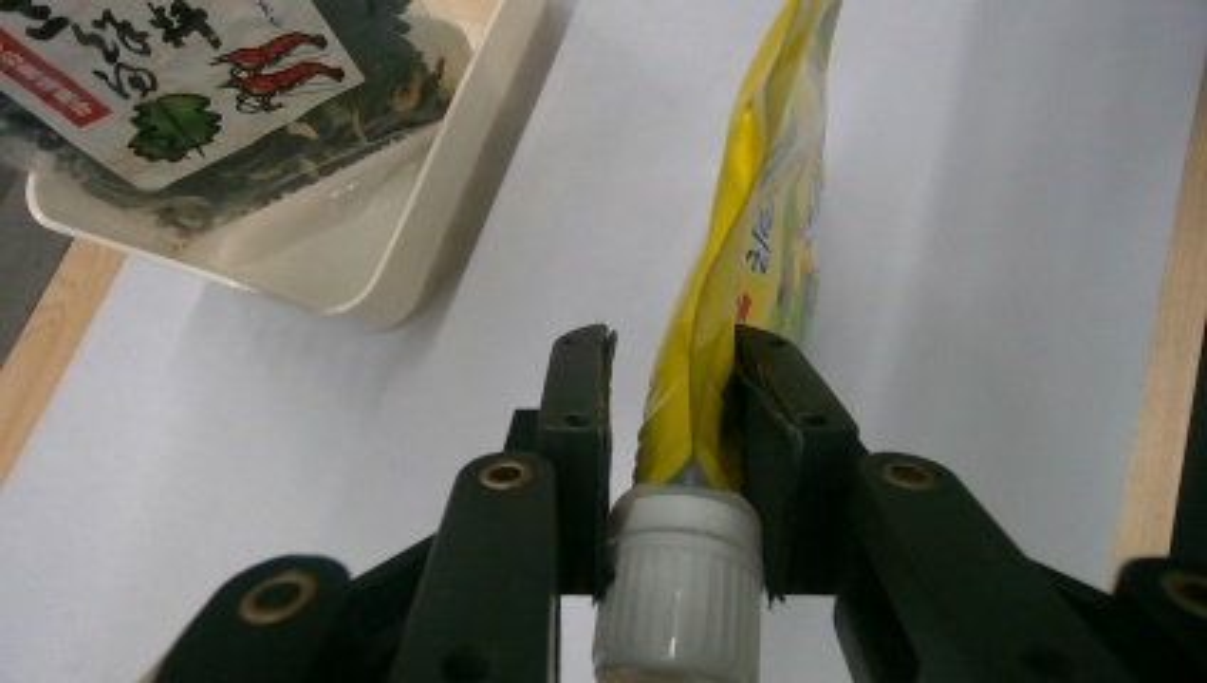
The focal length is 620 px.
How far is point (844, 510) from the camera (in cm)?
7.5
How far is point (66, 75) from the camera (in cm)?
19.9
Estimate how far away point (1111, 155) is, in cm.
26.3
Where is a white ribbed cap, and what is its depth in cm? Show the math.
Position in the image: (676, 576)
Edge pixels: (610, 583), (761, 583)
Span in the image = 761 − 610 = 151 px
Physical span ≈ 1.9 cm
Depth = focal length × physical span ÷ span in the image = 620 × 1.9 ÷ 151 = 7.8 cm
